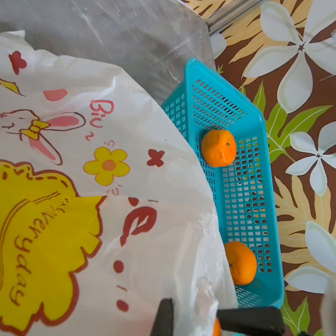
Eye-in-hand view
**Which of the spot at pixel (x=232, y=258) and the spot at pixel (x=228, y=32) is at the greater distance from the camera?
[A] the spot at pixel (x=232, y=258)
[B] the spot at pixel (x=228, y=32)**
[B]

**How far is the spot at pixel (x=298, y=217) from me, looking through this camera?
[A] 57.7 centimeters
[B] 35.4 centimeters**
[A]

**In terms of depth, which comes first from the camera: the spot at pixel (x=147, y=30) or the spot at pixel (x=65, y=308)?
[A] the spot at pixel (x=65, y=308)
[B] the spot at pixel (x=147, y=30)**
[A]

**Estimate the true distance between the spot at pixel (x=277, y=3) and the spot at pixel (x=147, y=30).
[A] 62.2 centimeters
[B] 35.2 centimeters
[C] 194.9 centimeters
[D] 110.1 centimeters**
[B]

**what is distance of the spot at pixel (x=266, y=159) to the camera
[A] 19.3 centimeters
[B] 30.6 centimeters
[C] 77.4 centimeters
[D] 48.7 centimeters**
[D]

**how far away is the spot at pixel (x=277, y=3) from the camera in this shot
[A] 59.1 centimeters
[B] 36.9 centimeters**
[A]

